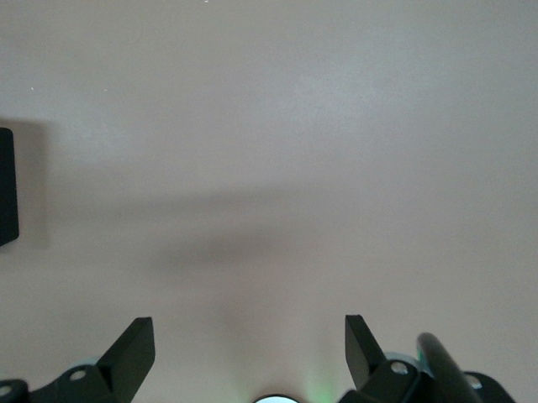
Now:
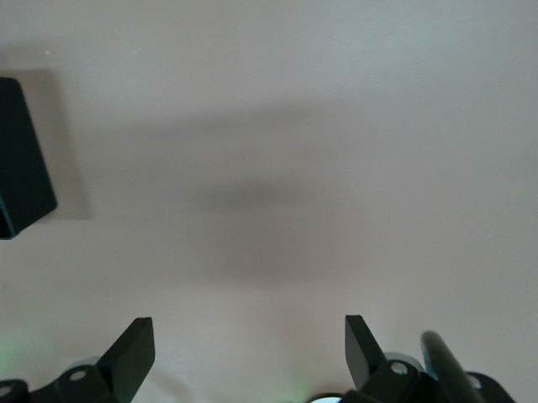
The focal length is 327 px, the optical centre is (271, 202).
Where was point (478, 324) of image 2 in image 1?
[389, 309]
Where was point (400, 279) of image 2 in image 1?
[322, 271]
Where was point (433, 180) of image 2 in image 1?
[339, 185]
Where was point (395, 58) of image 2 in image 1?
[303, 95]
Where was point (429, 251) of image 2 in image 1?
[343, 245]
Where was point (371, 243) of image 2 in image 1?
[297, 240]
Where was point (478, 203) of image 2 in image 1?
[374, 203]
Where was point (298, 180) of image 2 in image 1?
[236, 188]
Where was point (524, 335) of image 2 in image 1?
[424, 315]
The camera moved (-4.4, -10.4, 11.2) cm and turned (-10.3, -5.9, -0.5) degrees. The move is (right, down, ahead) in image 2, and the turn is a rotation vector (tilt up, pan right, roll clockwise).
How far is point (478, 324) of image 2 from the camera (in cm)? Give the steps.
In image 1: (389, 309)
Lens distortion: small
Without the rotation = (389, 309) rotated by (10.3, 5.9, 0.5) degrees = (422, 251)
Parallax in y = 251 − 324 = -73 px
Pixels from centre = 251 − 202 = 49 px
Depth = (focal length × move down − pixels from centre × move ahead) / parallax = (327 × (-10.4) − 49 × 11.2) / (-73) = (-3400.8 − 548.8) / (-73) = -3949.6 / (-73) = 54.1 cm
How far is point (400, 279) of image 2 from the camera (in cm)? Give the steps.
In image 1: (322, 271)
Lens distortion: small
Without the rotation = (322, 271) rotated by (10.3, 5.9, 0.5) degrees = (355, 213)
Parallax in y = 213 − 279 = -66 px
Pixels from centre = 213 − 202 = 11 px
Depth = (focal length × move down − pixels from centre × move ahead) / parallax = (327 × (-10.4) − 11 × 11.2) / (-66) = (-3400.8 − 123.2) / (-66) = -3524 / (-66) = 53.4 cm
